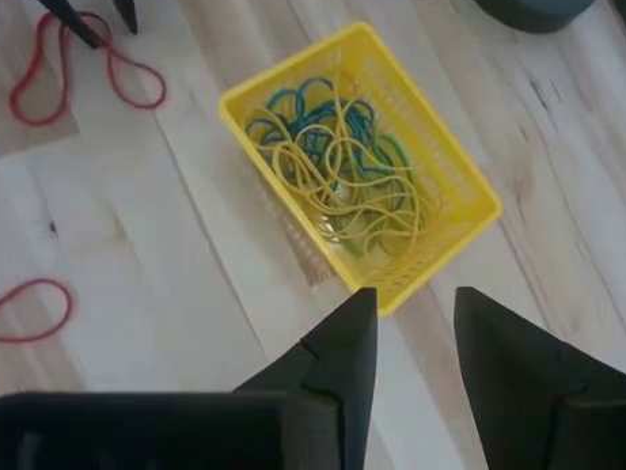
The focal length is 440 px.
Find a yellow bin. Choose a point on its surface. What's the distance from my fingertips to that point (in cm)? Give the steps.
Where the fingertips would meet: at (418, 304), depth ≈ 10.9 cm
Yellow bin: at (353, 55), depth ≈ 29.2 cm
Ahead = object depth - fingertip depth = 29.2 - 10.9 = 18.3 cm
Right of the fingertips ≈ -2.5 cm
Down from the fingertips ≈ -13.4 cm
Straight-line distance = √(ahead² + right² + down²) = √(18.3² + (-2.5)² + (-13.4)²) = 22.8 cm
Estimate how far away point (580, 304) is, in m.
0.36
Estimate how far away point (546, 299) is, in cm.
35.3
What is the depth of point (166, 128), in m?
0.29
